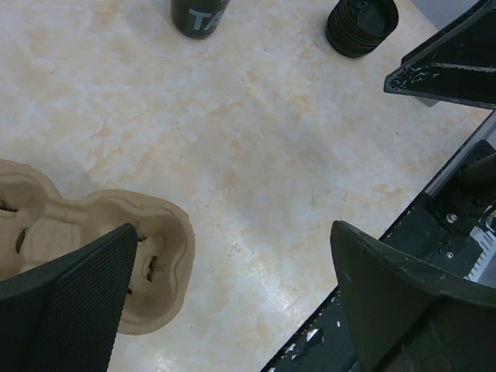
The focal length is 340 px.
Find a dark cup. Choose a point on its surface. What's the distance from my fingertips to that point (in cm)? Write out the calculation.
Where the fingertips would meet: at (233, 229), depth ≈ 14.9 cm
Dark cup: at (197, 15), depth ≈ 41.3 cm
Forward = object depth - fingertip depth = 41.3 - 14.9 = 26.4 cm
Right of the fingertips ≈ -4.5 cm
Down from the fingertips ≈ -23.1 cm
Distance = √(forward² + right² + down²) = √(26.4² + (-4.5)² + (-23.1)²) = 35.4 cm
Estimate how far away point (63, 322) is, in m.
0.085
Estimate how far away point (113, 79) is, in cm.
40.3
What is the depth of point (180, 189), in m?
0.379
